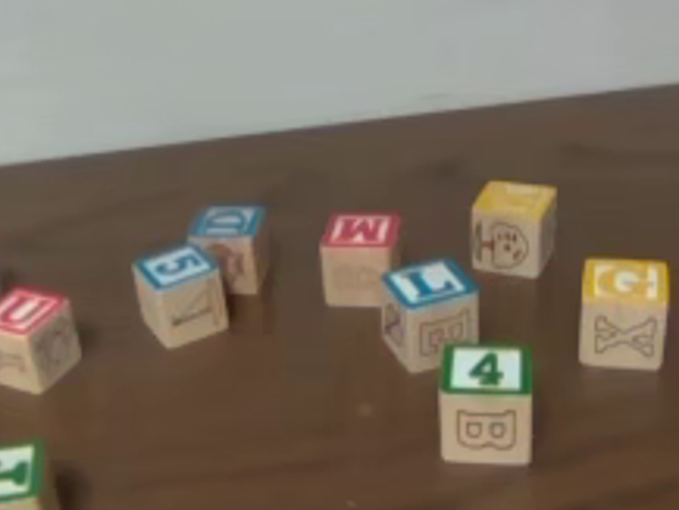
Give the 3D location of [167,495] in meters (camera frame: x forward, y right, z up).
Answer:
(0.350, -0.061, -0.085)

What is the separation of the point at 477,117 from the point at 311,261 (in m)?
0.184

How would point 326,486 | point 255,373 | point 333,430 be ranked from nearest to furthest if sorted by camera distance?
point 326,486
point 333,430
point 255,373

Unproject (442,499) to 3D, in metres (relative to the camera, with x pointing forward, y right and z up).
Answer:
(0.343, 0.033, -0.082)

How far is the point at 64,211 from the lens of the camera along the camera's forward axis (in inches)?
21.78

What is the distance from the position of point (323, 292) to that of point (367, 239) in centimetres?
3.2

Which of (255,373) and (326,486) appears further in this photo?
(255,373)

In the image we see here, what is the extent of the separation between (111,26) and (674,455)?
0.389 m

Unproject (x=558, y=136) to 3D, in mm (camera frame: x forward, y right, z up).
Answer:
(585, 119, 65)

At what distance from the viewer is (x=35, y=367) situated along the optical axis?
15.72 inches

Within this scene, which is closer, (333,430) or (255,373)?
(333,430)

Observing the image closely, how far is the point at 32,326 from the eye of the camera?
396 mm

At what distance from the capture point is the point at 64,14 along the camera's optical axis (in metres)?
0.576

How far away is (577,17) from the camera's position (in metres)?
0.612

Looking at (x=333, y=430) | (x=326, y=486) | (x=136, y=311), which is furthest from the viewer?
(x=136, y=311)

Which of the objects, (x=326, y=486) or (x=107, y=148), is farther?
(x=107, y=148)

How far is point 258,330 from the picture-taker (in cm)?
43.7

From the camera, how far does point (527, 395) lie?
341 millimetres

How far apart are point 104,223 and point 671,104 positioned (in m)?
0.330

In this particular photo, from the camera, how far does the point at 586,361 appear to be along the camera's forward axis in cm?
40.2

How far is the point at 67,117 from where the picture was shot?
23.81 inches

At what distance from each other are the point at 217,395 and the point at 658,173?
0.268 metres

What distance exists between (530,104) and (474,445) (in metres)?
0.322
